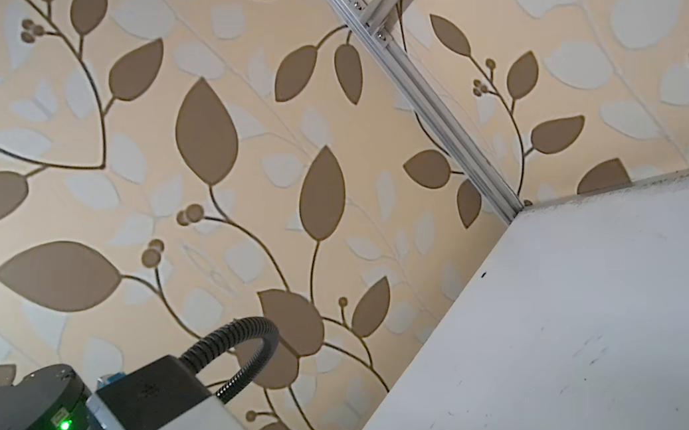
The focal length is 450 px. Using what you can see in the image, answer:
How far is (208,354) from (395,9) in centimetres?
71.5

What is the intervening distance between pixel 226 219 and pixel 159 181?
11.2 cm

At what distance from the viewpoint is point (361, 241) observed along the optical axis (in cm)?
79.5

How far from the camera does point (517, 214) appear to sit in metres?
0.872

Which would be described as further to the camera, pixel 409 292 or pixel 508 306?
pixel 409 292

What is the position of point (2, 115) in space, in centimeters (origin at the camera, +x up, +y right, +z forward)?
(12.4, -47.4, 63.8)

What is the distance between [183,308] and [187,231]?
114mm

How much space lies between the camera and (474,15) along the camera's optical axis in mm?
682

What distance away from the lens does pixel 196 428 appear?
0.127 metres

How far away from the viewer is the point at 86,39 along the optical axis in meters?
0.691

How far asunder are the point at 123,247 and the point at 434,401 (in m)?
0.500

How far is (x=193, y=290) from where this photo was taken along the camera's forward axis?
68.9 centimetres

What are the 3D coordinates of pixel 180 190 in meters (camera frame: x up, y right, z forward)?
(0.032, -0.255, 0.705)

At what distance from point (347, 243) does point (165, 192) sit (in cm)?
30.6

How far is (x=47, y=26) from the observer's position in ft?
2.215

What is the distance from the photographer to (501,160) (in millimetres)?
832

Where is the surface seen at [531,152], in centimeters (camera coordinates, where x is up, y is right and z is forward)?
(9.2, 31.6, 77.3)

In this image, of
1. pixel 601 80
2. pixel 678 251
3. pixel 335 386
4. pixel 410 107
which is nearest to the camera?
pixel 678 251

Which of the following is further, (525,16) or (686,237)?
(525,16)

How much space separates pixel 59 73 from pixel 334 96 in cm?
41.9

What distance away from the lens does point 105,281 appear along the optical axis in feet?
2.134

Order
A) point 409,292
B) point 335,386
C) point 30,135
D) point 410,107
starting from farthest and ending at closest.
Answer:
point 410,107
point 409,292
point 335,386
point 30,135

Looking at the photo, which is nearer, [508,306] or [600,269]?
[600,269]
